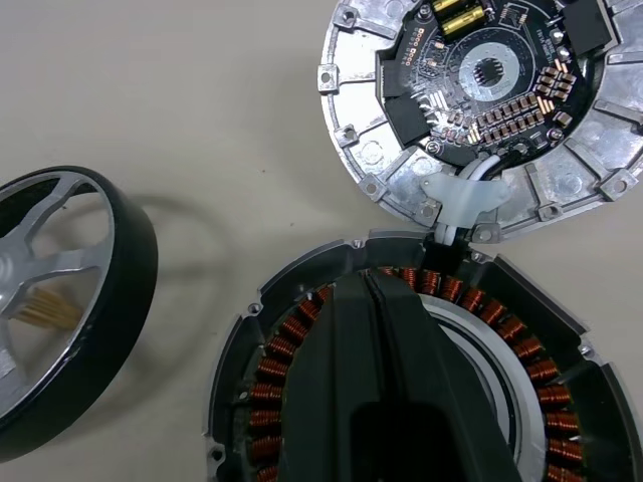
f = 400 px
Any idea how far the motor housing at (x=286, y=284) is from point (x=45, y=347)?
about 8.6 centimetres

Give the depth of point (x=534, y=297) relative to the camera.
about 10.3 centimetres

does the camera sit more than 5.8 centimetres from point (x=331, y=91)
yep

Who is nearer to the camera, point (x=45, y=347) or point (x=124, y=311)?
point (x=124, y=311)

